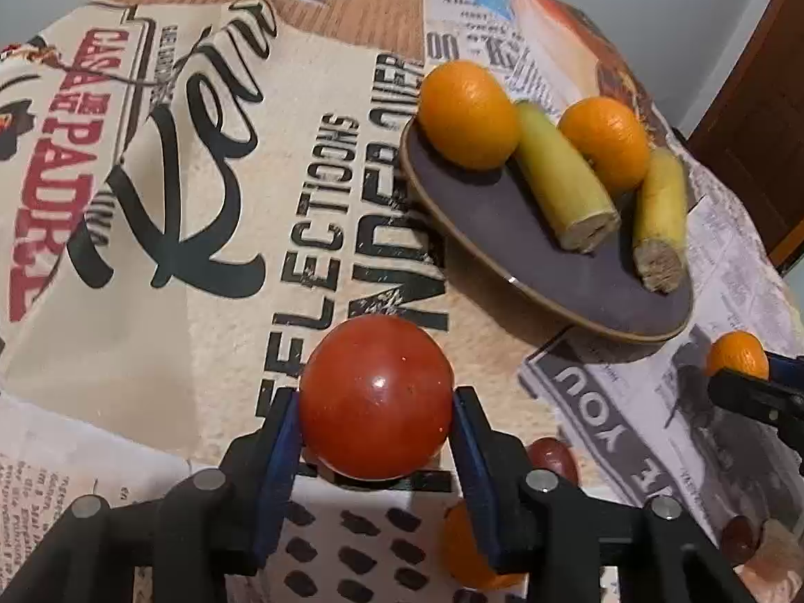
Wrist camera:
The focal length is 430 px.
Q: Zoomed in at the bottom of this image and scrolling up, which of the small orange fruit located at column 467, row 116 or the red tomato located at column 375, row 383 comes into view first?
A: The red tomato.
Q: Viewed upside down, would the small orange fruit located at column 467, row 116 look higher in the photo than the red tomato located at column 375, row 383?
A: No.
